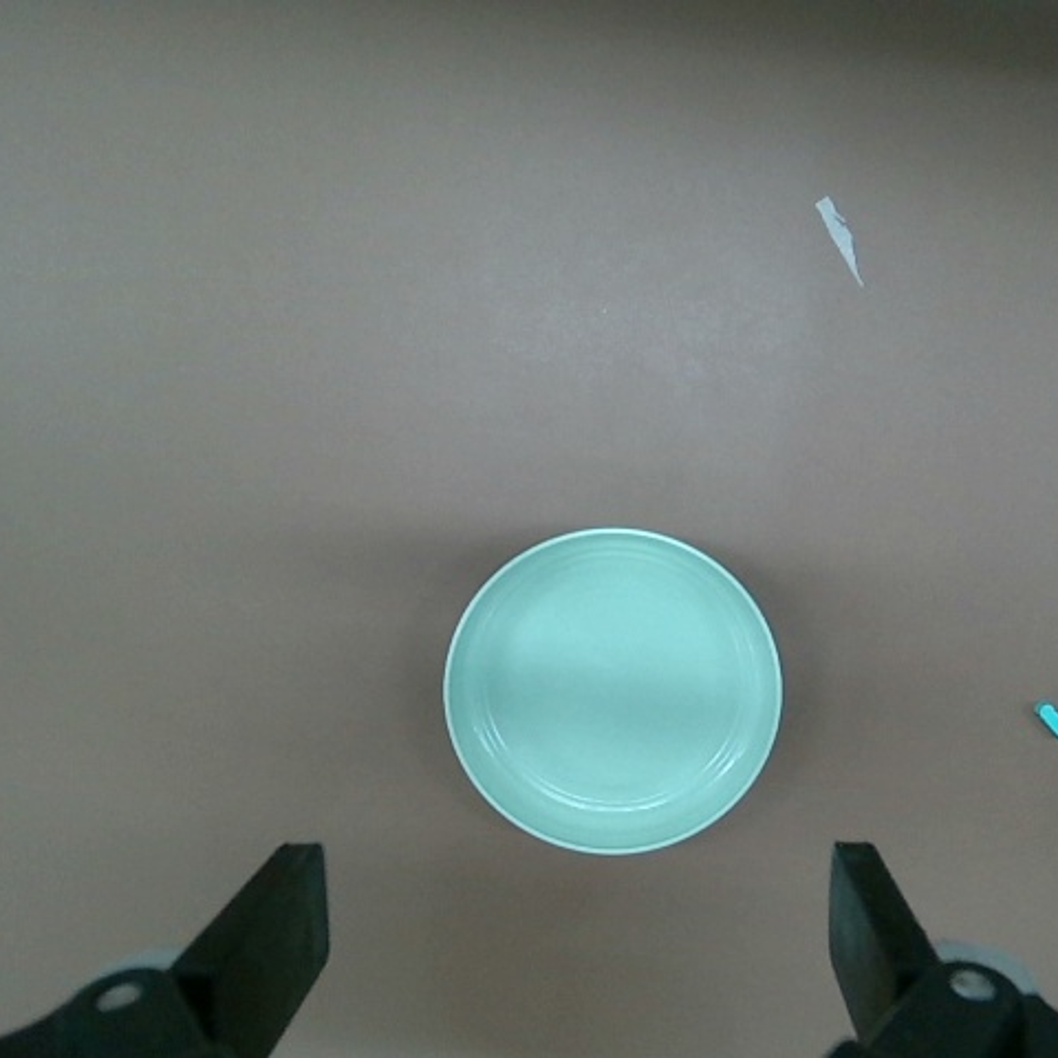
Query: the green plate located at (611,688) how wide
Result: The green plate located at (611,688) has a width of 7.8 inches.
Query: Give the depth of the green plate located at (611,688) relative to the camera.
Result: Judging by eye, the green plate located at (611,688) is 20.6 inches from the camera.
